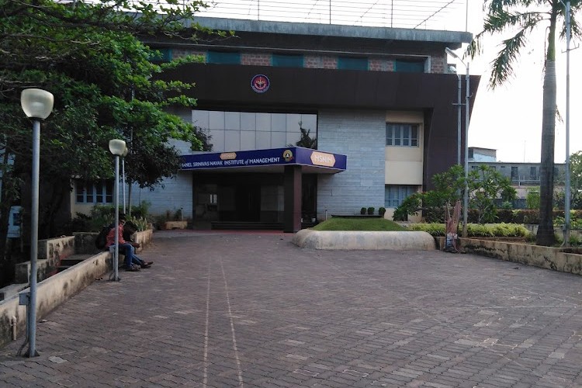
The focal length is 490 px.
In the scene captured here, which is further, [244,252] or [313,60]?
[313,60]

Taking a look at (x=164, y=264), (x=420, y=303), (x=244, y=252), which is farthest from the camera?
(x=244, y=252)

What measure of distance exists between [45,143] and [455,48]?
89.2 ft

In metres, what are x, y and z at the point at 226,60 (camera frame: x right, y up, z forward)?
(-3.91, 8.18, 30.00)

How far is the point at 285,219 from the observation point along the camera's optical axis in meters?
26.0

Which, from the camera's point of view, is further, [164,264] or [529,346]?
[164,264]

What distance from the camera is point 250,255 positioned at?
48.9ft

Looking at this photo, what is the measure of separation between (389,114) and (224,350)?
2761cm

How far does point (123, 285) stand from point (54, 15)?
556cm

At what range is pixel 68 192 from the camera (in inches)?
916

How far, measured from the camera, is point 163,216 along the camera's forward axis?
1118 inches

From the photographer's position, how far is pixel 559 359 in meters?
5.05

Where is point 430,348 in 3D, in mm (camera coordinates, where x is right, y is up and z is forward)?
(1545, -1708, 5441)

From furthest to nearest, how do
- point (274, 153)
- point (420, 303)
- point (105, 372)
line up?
point (274, 153), point (420, 303), point (105, 372)

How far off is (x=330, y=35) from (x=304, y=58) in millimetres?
2103

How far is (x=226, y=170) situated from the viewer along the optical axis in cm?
2898

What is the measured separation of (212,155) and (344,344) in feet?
75.3

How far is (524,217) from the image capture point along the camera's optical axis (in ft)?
101

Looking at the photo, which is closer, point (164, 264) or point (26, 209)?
point (164, 264)

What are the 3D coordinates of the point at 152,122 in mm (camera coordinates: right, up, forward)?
(-3996, 2048, 14156)

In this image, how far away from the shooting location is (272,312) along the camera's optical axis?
7.20 meters

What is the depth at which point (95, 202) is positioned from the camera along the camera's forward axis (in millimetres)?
29344

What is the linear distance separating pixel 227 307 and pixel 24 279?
6787mm
